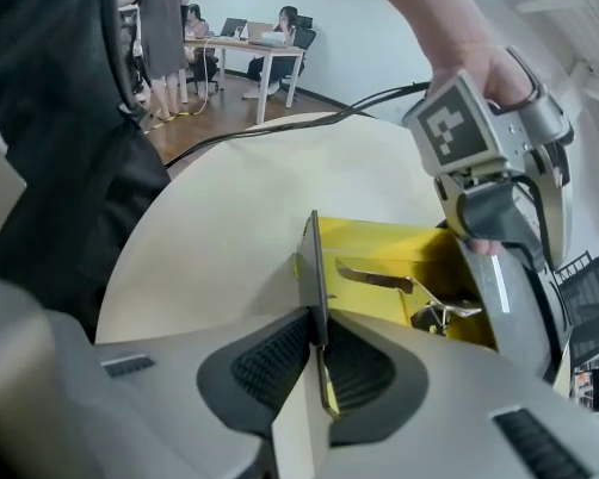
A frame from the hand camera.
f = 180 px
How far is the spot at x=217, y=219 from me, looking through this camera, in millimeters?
172 mm

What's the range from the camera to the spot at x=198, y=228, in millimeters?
164 mm

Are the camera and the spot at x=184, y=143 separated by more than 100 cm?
Yes

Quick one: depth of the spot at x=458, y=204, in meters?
0.106 m

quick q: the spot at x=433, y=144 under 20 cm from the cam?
Yes

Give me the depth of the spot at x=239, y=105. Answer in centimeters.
176.2 cm

